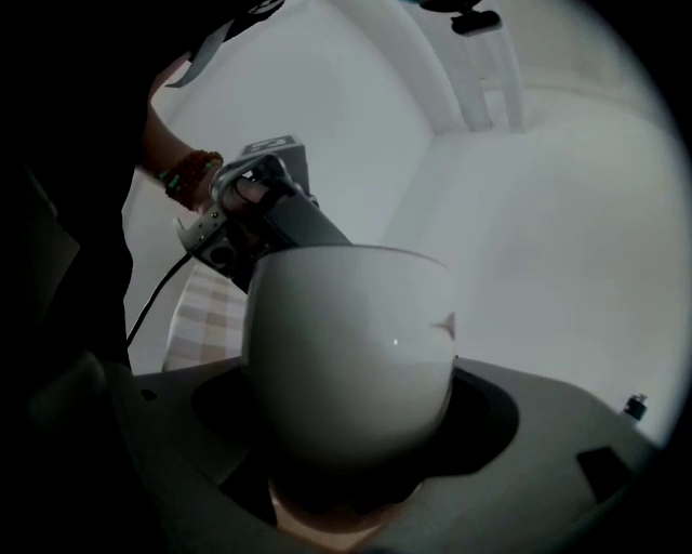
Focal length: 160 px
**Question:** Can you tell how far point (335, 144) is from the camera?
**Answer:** 51.9 cm

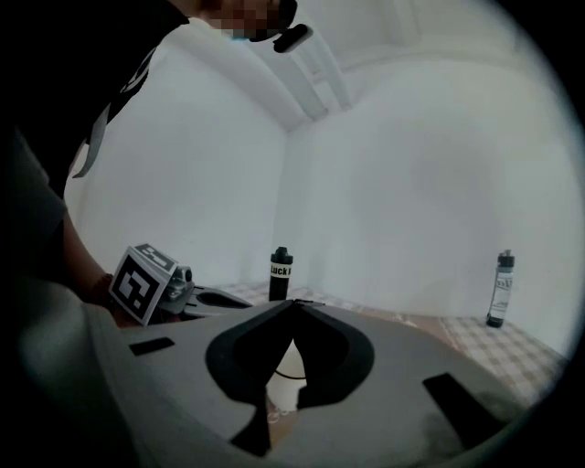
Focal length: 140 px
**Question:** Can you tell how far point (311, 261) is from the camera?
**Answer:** 69.1 cm

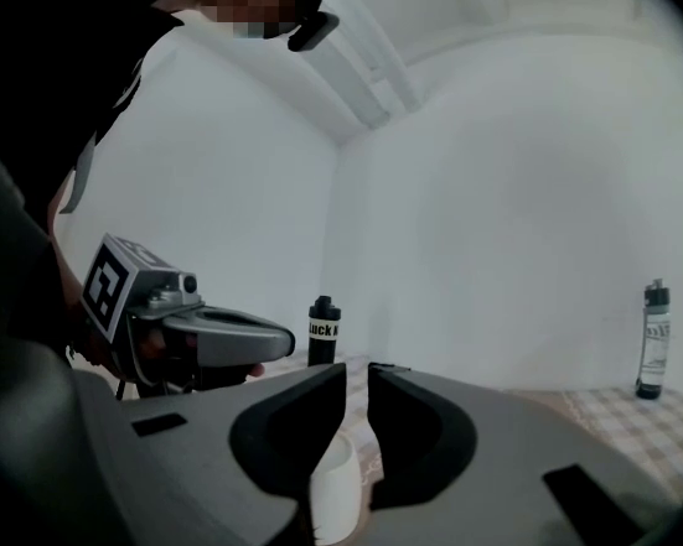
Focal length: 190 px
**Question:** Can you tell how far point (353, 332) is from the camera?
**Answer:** 69.1 cm

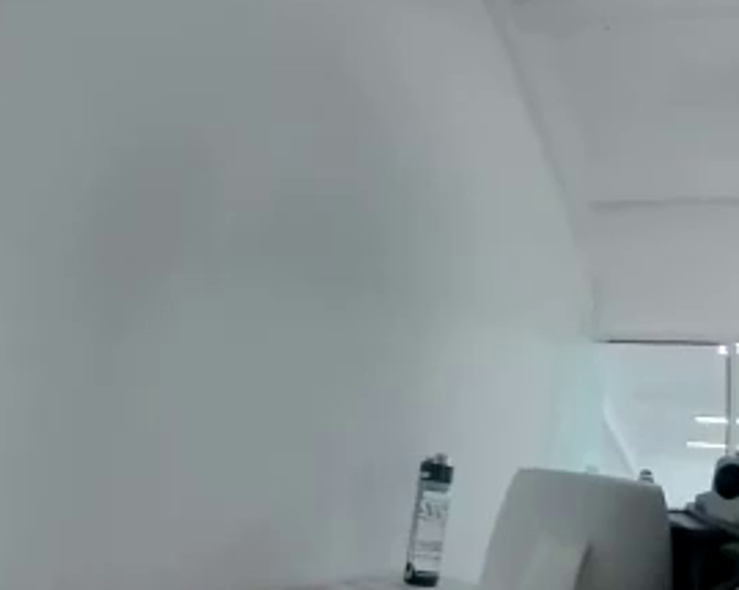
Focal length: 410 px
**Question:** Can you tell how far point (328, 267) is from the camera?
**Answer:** 74.2 cm

